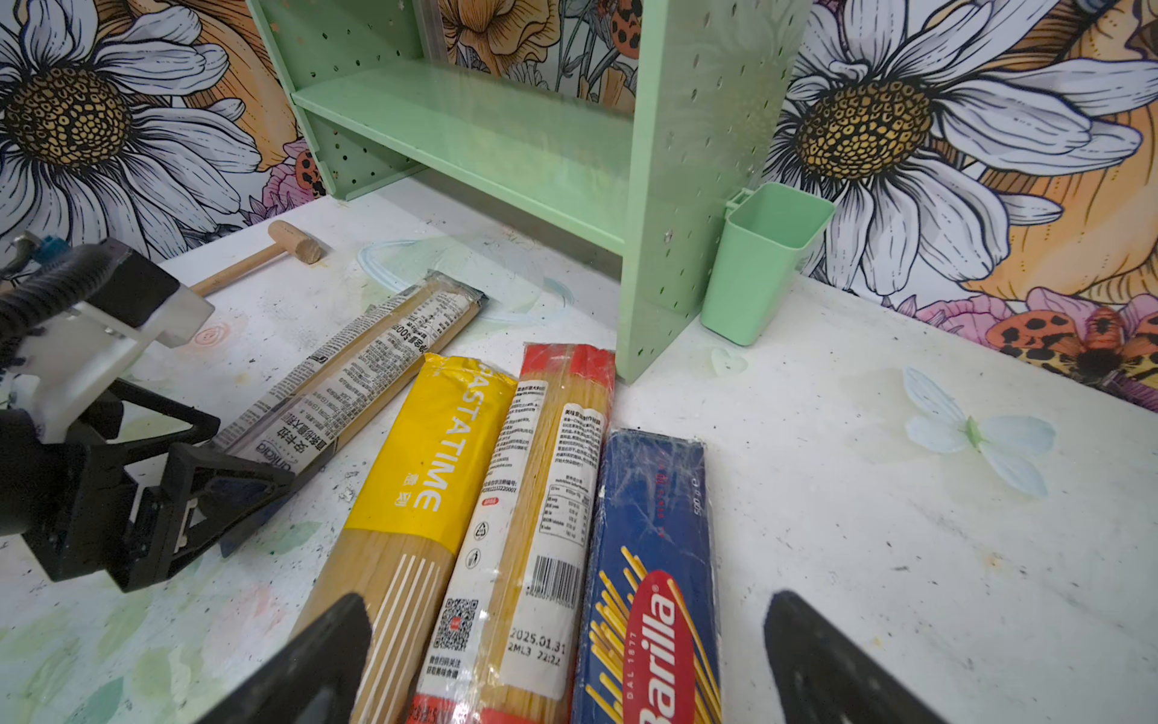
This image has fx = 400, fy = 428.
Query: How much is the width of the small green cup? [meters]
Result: 0.062
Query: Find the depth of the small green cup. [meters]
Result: 0.362
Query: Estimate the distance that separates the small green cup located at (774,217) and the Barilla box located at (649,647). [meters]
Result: 0.340
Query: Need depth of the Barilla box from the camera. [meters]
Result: 0.193
